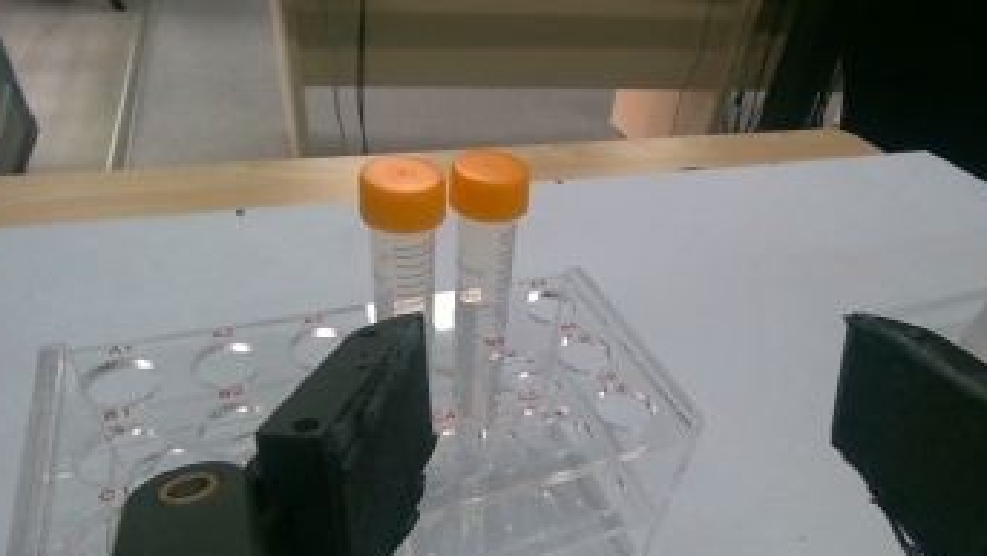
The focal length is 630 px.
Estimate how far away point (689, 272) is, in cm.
36.8
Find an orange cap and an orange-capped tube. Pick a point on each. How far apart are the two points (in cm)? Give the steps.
Orange cap: at (490, 180), depth ≈ 15.7 cm
Orange-capped tube: at (401, 182), depth ≈ 14.9 cm
Difference across the image ≈ 2.0 cm
Depth difference = 15.7 - 14.9 = 0.8 cm
Total distance = sqrt(difference across the image^2 + depth difference^2) = sqrt(2.0^2 + 0.8^2) = 2.2 cm
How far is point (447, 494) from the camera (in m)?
0.148
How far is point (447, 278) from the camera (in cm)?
32.7
